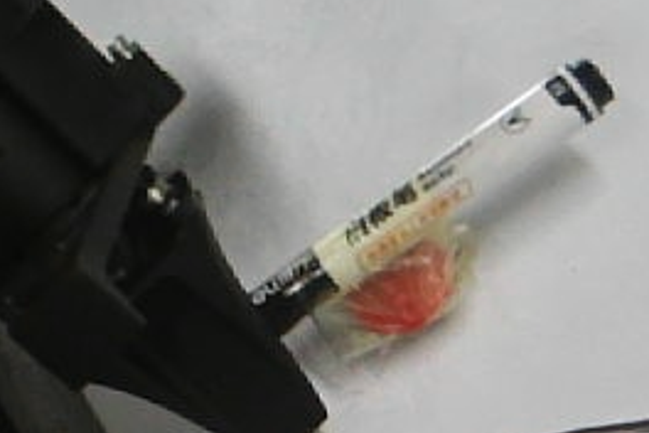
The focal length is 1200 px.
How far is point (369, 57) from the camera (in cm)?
36.2
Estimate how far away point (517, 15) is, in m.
0.337
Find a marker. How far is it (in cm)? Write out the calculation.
Location: (571, 99)
Endpoints: (263, 315), (601, 77)
Size in the image = √((601 - 263)² + (315 - 77)²) = 413 px
Real size ≈ 10.3 cm
Distance from the camera = focal length · real size / size in the image = 1200 · 10.3 / 413 = 29.9 cm
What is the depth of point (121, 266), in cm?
30.2
